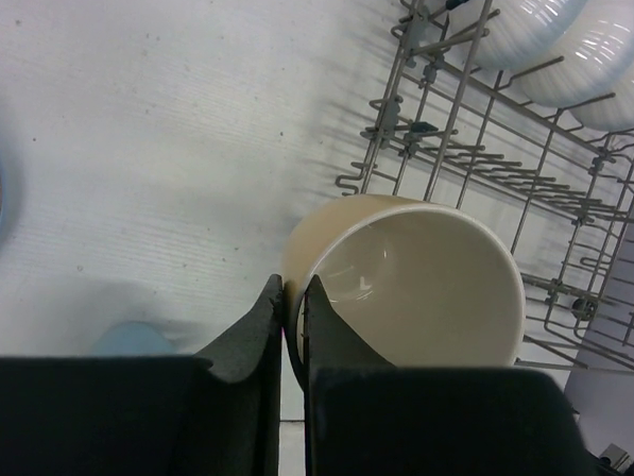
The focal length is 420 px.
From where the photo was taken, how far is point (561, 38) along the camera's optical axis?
361 millimetres

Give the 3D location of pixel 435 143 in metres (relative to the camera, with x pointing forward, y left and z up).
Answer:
(0.467, -0.135, 0.106)

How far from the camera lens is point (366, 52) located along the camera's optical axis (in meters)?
0.414

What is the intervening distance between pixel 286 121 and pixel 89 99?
0.167m

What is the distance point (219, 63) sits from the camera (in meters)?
0.360

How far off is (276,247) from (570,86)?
0.314m

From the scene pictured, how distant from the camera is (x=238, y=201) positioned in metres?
0.394

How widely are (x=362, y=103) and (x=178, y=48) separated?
183mm

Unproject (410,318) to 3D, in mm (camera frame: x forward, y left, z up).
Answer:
(175, -40, -34)

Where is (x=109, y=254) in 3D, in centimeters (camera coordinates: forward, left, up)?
(35.7, 18.0, -1.4)

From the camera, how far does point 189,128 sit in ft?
1.185

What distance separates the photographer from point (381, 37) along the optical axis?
0.418m

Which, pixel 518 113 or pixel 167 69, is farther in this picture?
pixel 518 113

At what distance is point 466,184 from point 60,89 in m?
0.416

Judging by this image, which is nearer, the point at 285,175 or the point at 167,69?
the point at 167,69

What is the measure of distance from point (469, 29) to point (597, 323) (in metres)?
0.587

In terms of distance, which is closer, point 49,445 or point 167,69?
point 49,445

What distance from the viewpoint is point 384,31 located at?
41.7cm

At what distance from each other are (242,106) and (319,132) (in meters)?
0.080

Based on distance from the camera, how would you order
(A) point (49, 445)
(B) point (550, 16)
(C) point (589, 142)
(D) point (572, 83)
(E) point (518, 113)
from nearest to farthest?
(A) point (49, 445) → (B) point (550, 16) → (D) point (572, 83) → (E) point (518, 113) → (C) point (589, 142)

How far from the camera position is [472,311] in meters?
0.157

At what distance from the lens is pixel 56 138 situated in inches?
12.68

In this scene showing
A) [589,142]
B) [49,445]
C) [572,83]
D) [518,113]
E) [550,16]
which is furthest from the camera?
[589,142]
